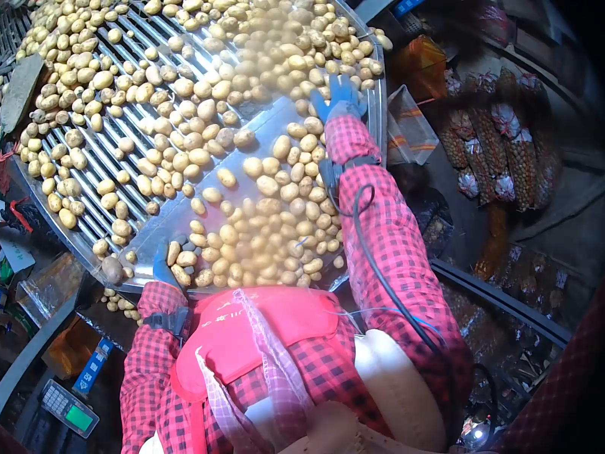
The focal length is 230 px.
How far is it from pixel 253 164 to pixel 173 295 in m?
0.34

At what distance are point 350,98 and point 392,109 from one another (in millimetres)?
685

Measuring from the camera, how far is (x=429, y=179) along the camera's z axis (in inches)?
61.67

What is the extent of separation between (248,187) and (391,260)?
0.38 meters

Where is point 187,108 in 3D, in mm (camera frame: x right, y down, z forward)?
(-243, -261, 412)

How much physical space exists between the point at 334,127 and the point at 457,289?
5.975 feet

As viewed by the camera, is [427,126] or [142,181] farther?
[427,126]

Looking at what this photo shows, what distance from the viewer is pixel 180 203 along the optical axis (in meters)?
0.49

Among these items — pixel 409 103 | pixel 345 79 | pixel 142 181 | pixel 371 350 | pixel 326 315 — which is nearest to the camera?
pixel 371 350

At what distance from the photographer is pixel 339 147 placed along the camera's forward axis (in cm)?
43.4

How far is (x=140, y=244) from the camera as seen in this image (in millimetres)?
480

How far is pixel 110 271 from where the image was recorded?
0.41m

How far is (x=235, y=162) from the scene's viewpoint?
1.653 ft

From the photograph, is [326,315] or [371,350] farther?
[326,315]

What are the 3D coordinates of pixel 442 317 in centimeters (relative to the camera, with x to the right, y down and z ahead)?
(15.4, 9.5, 20.5)

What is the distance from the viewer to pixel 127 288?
44.2 centimetres

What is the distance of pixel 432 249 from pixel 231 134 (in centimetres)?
152.9

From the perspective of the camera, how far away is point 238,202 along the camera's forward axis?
1.746 feet

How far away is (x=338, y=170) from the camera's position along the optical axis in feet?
1.45

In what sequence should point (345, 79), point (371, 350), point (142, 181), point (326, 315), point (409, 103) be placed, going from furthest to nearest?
point (409, 103), point (345, 79), point (142, 181), point (326, 315), point (371, 350)

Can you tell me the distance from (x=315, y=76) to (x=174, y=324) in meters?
0.64

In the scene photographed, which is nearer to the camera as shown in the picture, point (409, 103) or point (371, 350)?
point (371, 350)

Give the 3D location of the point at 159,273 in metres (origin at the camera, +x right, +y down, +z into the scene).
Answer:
(-0.309, 0.103, 0.432)
